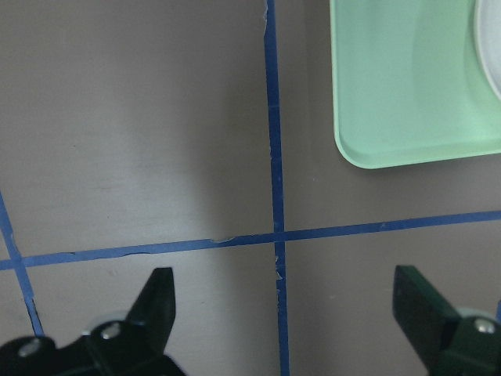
### gripper-frame offset to the tray at (x=416, y=101)? A rough figure will do.
5 inches right, 3 inches up, 7 inches forward

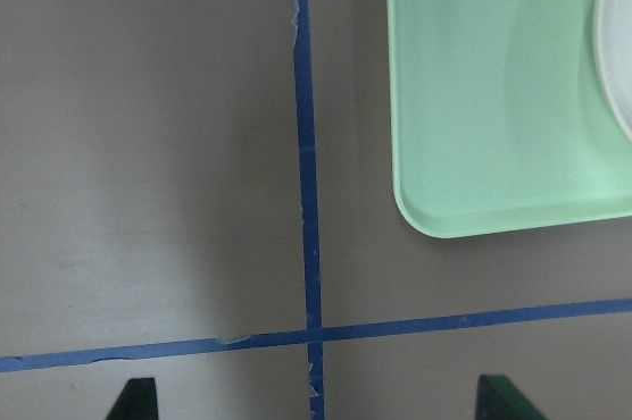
### gripper-frame offset to the tray at (x=509, y=142)? A rough figure will do.
5 inches right, 3 inches up, 7 inches forward

